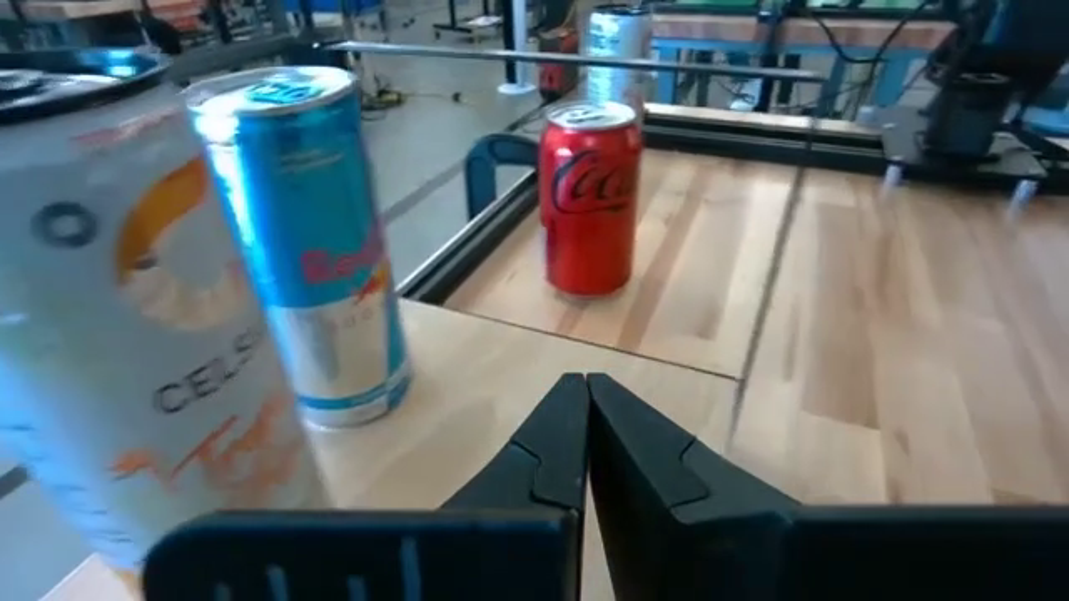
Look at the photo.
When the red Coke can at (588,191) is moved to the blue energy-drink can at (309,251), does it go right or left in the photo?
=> Left
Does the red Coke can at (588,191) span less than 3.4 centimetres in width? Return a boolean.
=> False
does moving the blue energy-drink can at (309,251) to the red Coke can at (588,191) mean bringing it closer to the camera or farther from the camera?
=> Farther
